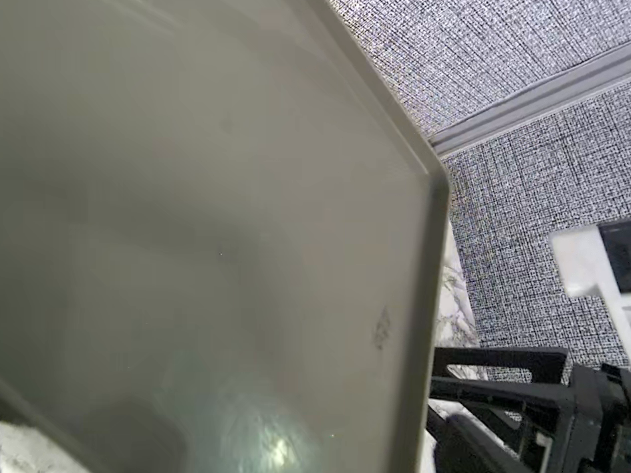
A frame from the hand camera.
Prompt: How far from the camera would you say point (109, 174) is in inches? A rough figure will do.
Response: 4 in.

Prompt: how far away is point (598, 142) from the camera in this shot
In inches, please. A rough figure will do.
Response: 30 in.

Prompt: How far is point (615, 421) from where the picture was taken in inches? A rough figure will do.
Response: 10 in.

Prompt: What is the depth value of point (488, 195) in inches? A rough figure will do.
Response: 33 in.

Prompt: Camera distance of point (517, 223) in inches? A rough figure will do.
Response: 32 in.

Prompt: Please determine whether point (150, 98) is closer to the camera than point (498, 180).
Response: Yes.

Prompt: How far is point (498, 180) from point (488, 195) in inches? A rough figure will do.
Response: 1 in.

